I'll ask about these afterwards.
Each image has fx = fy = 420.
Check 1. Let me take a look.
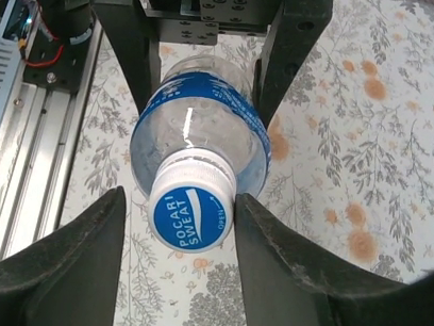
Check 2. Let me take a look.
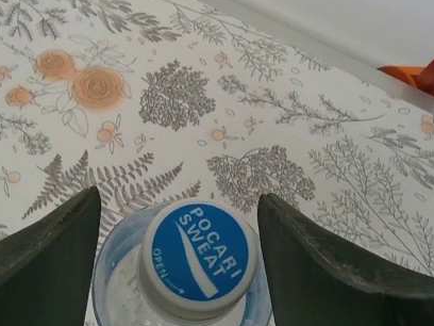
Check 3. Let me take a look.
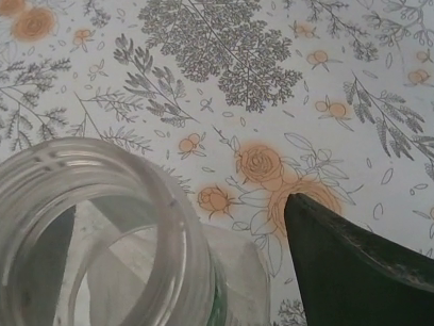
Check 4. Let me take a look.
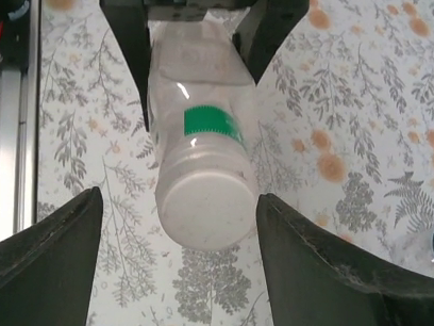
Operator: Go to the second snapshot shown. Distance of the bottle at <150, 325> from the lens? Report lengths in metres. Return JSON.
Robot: {"estimate_m": 0.131}
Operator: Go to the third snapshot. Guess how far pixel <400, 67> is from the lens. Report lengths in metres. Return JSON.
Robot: {"estimate_m": 0.306}
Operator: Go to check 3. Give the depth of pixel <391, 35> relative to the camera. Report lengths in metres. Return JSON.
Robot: {"estimate_m": 0.319}
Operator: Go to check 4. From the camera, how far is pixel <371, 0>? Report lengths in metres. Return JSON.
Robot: {"estimate_m": 0.748}
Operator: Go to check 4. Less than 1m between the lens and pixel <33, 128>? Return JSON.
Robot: {"estimate": true}
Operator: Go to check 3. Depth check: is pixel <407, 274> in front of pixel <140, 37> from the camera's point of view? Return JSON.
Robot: {"estimate": true}
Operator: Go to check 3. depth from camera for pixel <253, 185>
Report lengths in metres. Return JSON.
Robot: {"estimate_m": 0.276}
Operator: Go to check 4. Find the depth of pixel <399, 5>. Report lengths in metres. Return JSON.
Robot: {"estimate_m": 0.765}
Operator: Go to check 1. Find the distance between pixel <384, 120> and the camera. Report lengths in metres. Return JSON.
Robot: {"estimate_m": 0.662}
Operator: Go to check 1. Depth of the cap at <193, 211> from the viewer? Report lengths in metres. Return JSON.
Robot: {"estimate_m": 0.141}
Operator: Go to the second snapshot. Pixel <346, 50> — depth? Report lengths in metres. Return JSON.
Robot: {"estimate_m": 0.379}
